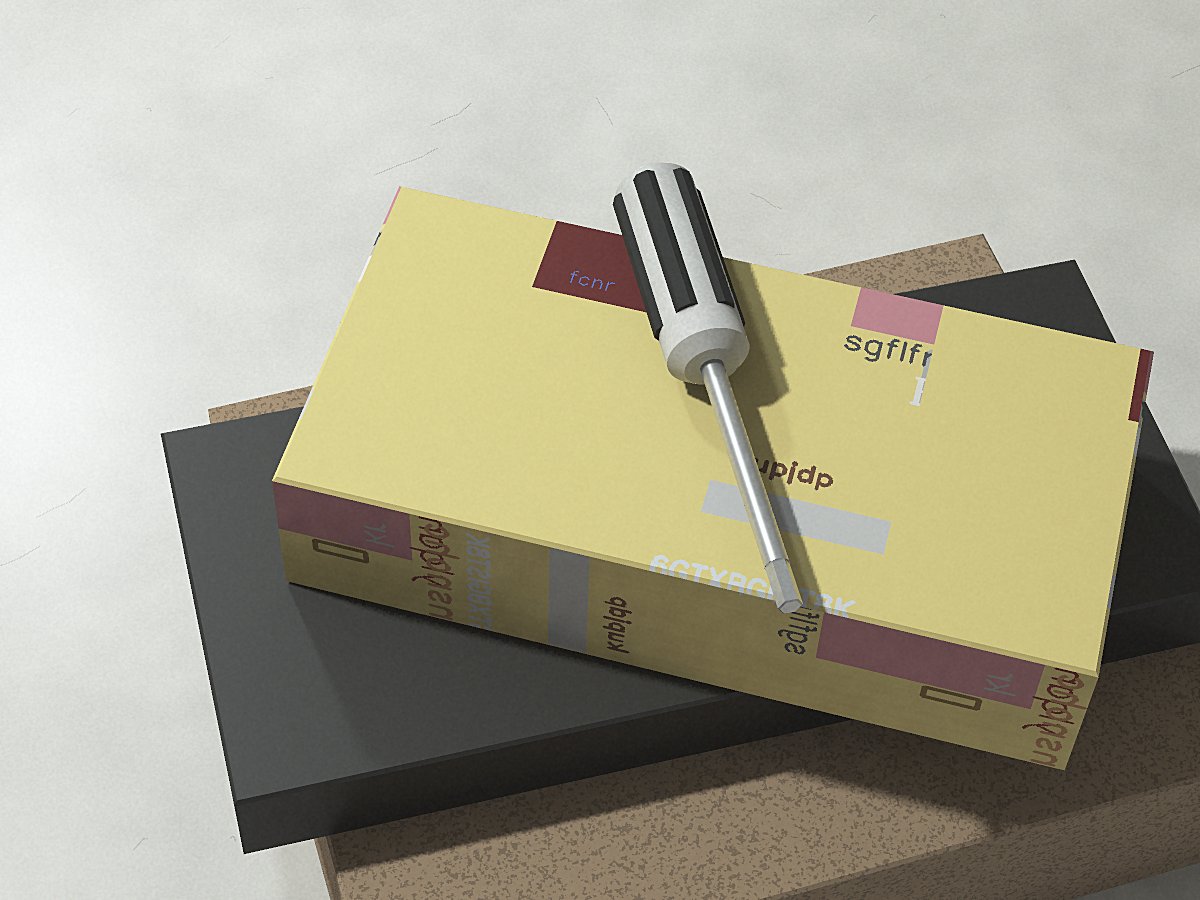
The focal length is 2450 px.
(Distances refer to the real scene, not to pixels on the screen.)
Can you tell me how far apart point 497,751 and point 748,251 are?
22.1 centimetres

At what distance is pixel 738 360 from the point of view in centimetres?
51.3

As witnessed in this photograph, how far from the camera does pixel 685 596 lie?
1.635 ft

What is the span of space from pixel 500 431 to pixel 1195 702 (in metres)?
0.170

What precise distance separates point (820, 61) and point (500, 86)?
0.317 ft

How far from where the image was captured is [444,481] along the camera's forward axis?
1.657 feet

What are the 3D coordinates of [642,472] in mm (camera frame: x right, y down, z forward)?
(9, 5, 508)

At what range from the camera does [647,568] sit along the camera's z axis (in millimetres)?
494

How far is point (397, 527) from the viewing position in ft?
1.661

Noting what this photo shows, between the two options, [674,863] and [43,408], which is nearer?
[674,863]

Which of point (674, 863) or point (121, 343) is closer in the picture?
point (674, 863)

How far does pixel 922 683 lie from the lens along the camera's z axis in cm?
50.0

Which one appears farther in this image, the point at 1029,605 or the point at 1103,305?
the point at 1103,305

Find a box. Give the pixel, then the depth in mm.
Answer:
(624, 505), 503 mm

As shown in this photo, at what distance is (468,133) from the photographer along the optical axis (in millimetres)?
714

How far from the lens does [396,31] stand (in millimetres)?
738

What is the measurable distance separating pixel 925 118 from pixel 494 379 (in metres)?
0.247

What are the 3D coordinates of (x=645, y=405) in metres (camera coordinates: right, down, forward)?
(0.010, -0.009, 0.518)
